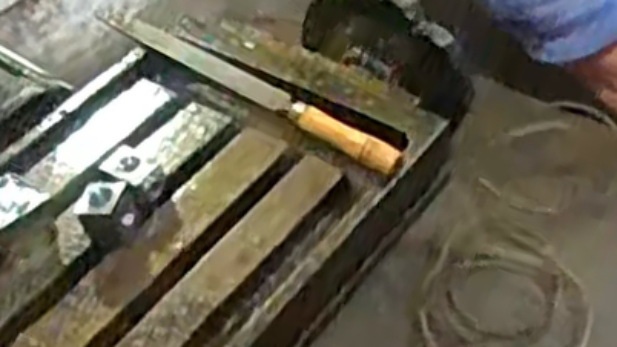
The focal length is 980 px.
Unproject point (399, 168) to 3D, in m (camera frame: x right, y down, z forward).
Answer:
(0.057, -0.003, 0.611)

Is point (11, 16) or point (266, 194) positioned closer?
point (266, 194)

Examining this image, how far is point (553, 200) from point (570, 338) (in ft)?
0.775

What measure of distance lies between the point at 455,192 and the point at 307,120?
1079 mm

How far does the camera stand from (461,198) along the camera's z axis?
65.87 inches

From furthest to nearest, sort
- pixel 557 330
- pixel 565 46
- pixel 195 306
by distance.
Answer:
pixel 557 330
pixel 195 306
pixel 565 46

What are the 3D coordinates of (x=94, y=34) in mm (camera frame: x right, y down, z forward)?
(-472, -307, 2168)

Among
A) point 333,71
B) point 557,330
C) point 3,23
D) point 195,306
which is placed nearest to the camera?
point 195,306

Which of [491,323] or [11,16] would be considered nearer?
[491,323]

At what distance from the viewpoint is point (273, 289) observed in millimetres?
593

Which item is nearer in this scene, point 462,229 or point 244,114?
point 244,114

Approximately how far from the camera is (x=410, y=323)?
64.20 inches

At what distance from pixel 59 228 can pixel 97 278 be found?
0.136ft

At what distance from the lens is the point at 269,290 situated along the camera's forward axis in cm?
59.1

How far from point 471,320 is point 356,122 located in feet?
3.419

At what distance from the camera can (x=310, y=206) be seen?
60.9 centimetres

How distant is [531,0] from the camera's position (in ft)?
1.099

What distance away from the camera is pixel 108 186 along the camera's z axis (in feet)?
1.929

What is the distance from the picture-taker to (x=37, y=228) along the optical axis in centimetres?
59.3

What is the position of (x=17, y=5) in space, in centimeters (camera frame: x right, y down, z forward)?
(-61.4, -35.5, 207.5)

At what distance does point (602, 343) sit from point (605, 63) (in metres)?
1.335

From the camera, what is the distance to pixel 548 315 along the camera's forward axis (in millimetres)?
1616

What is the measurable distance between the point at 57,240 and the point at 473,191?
117.1 centimetres
